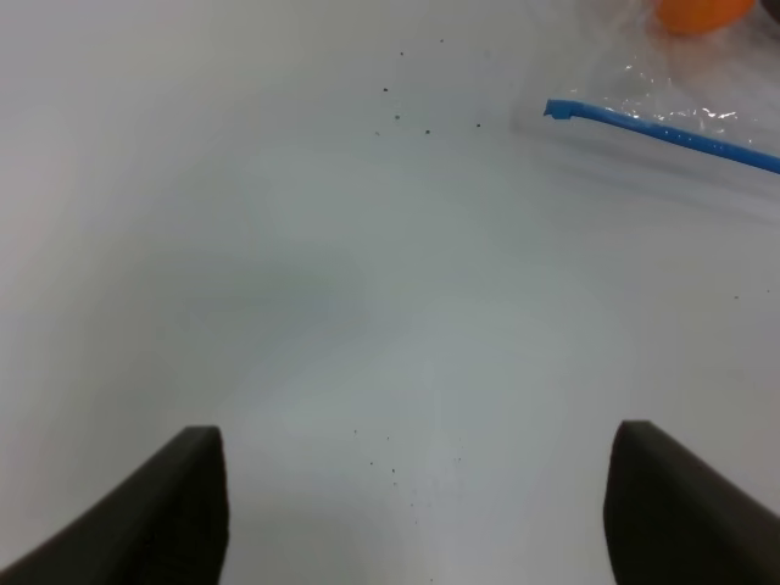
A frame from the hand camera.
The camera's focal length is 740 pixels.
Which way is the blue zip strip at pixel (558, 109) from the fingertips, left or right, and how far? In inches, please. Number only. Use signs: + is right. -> 4.1
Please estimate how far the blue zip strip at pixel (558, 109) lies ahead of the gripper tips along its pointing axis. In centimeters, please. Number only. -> 39.0
